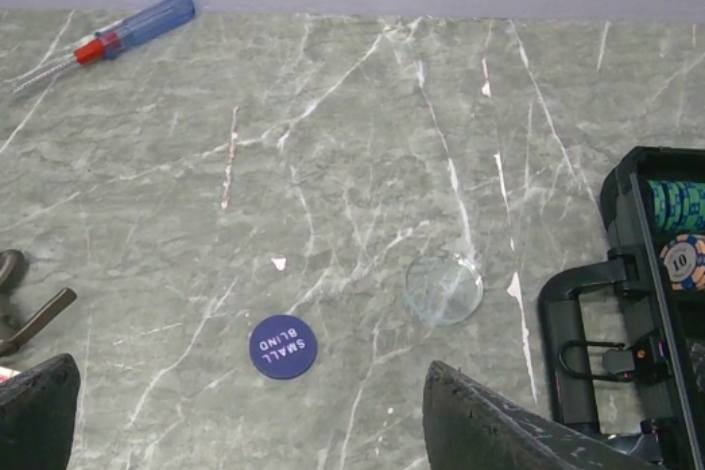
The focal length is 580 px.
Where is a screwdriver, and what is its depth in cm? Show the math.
Location: (162, 18)
Edge pixels: (16, 87), (192, 3)
Size in pixels = sqrt((192 - 16)^2 + (87 - 3)^2) = 195 px
Actual size: about 17.9 cm
Depth = focal length * actual size / size in pixels = 580 * 17.9 / 195 = 53.2 cm
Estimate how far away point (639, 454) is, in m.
0.35
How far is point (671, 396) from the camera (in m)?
0.36
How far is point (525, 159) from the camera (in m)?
0.48
